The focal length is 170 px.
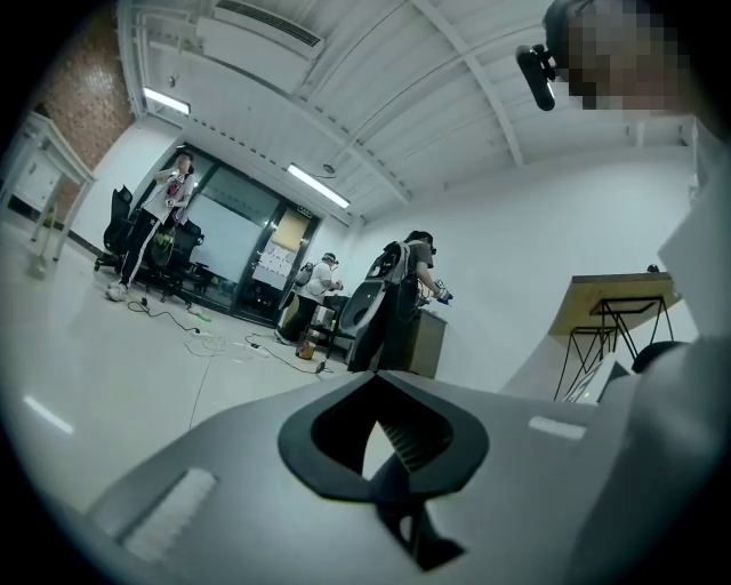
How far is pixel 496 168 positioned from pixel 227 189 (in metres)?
4.500

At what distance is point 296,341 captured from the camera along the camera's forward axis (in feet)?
6.967

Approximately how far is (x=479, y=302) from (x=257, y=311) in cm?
342.6

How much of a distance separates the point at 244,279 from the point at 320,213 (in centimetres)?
207.0

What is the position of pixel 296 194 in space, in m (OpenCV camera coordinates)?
(-1.534, -1.963, 3.136)

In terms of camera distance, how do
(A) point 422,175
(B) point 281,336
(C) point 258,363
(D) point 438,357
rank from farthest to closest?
1. (A) point 422,175
2. (B) point 281,336
3. (D) point 438,357
4. (C) point 258,363

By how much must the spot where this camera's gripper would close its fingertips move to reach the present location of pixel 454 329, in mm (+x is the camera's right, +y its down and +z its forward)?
(781, 326, 1410)

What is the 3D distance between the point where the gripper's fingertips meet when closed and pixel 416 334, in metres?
1.280

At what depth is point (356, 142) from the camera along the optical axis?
2057mm

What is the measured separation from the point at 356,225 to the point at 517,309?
130.86 inches

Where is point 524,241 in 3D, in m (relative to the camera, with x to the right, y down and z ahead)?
(1.441, -0.450, 1.265)

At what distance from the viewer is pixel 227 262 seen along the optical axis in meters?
2.543

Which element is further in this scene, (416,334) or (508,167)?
(508,167)

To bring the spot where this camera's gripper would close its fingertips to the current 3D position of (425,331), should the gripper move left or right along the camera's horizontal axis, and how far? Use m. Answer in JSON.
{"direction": "right", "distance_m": 0.441}

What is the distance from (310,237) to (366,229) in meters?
1.221

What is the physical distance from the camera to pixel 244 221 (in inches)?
107.30

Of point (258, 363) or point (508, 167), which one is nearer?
point (258, 363)

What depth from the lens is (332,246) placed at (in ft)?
11.671

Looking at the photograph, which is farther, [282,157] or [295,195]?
[295,195]

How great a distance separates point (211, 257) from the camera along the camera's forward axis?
7.744 ft

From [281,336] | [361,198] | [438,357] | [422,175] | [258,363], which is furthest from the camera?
[361,198]

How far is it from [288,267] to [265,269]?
445mm

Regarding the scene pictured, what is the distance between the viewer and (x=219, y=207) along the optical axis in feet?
7.909

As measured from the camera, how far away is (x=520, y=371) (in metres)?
0.982

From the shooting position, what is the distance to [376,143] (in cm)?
203.6

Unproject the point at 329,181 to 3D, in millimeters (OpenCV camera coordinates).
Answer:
(-785, -2071, 2919)

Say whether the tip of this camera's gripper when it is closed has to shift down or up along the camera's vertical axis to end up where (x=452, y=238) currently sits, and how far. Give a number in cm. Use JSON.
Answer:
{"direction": "up", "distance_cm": 66.9}
